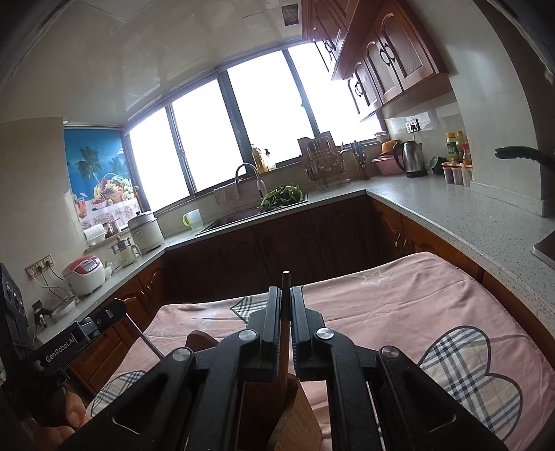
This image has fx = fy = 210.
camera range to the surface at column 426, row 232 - 1.8 feet.
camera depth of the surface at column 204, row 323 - 1.6 feet.
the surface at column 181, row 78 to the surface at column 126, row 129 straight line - 3.1 feet.
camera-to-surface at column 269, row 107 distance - 5.7 feet.
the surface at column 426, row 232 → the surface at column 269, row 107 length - 5.8 feet.
